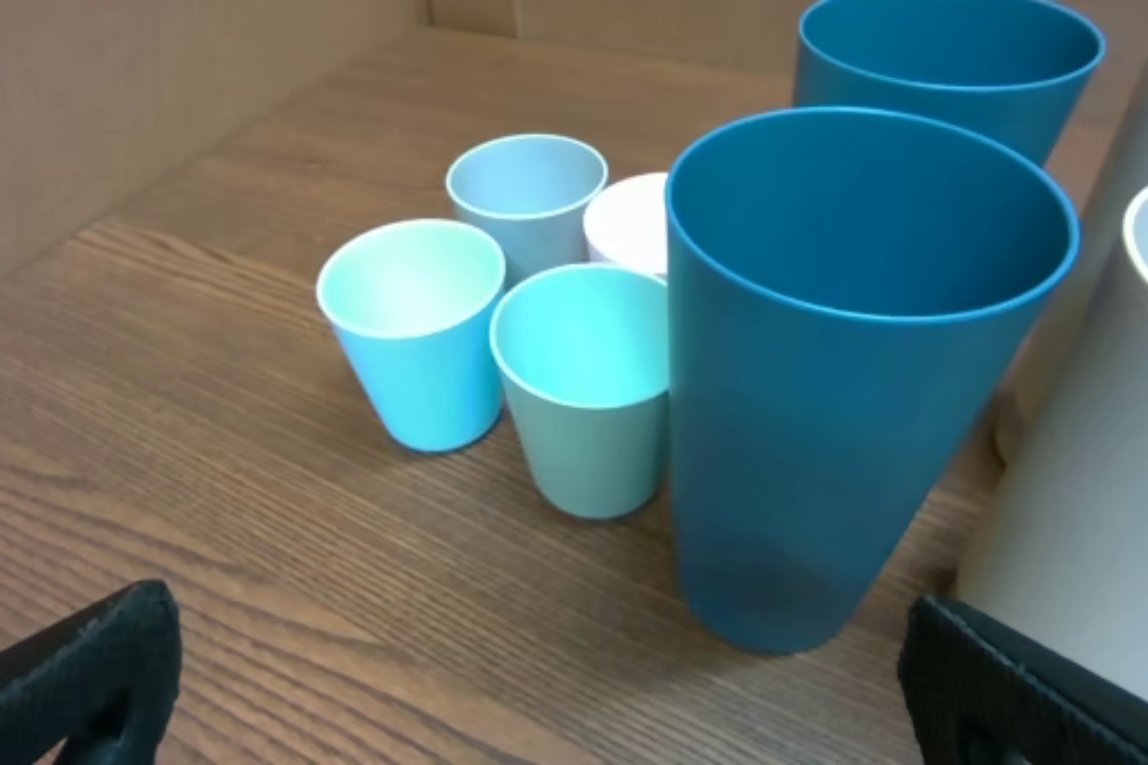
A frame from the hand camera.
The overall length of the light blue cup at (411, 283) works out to 10.0 cm.
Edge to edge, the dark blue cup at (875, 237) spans 8.3 cm.
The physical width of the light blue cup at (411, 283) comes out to 5.8 cm.
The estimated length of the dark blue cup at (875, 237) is 14.5 cm.
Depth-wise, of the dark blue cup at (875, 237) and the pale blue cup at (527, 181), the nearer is the dark blue cup.
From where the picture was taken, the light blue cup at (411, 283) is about 33.7 cm away.
